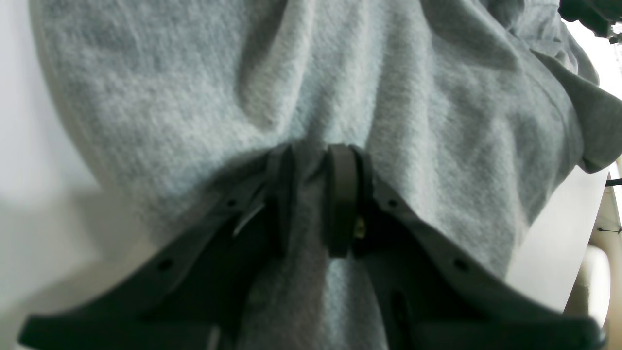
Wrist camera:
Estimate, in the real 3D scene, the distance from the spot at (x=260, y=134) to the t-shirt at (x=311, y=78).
Close to 0.035 m.
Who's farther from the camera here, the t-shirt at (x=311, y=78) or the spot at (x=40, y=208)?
The t-shirt at (x=311, y=78) is the more distant one.
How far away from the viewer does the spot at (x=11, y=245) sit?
That's 0.067 m.
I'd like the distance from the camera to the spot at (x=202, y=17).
Looks like 0.098 m.
